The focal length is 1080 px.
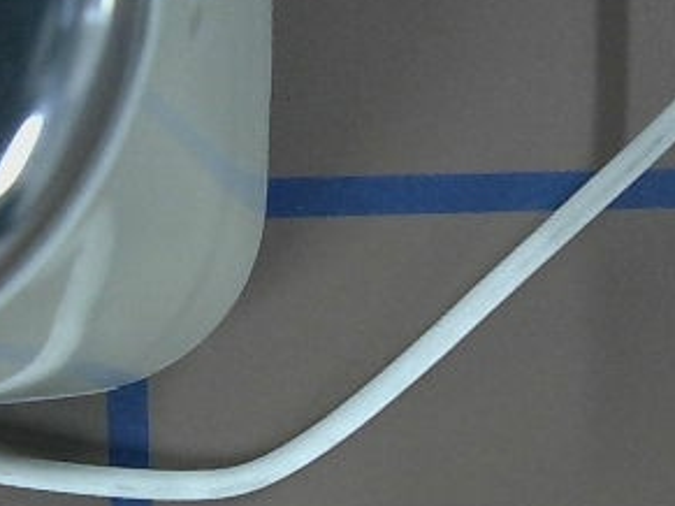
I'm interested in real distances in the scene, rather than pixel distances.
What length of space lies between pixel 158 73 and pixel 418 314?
0.452 ft

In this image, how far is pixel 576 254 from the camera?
0.898ft

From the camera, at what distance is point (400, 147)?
0.906 ft

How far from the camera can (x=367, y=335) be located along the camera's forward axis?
0.271 m

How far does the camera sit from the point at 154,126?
0.152 m

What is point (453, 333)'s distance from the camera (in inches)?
10.59

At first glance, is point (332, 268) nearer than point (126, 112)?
No

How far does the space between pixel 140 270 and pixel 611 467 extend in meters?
0.150

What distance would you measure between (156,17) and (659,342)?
200 mm

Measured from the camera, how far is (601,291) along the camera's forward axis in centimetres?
27.3

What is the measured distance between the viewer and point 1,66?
0.091 meters

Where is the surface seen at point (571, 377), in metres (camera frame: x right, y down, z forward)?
(0.060, 0.032, 0.271)

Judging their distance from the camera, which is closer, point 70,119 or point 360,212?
point 70,119

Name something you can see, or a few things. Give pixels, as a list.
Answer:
- white cord (453, 326)

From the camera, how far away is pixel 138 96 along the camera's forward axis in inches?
4.03

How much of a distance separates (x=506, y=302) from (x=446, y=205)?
2.9 centimetres

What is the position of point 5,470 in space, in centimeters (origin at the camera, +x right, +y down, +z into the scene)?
(-8.0, 5.3, 26.3)

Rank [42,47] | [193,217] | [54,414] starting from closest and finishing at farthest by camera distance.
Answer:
[42,47] → [193,217] → [54,414]
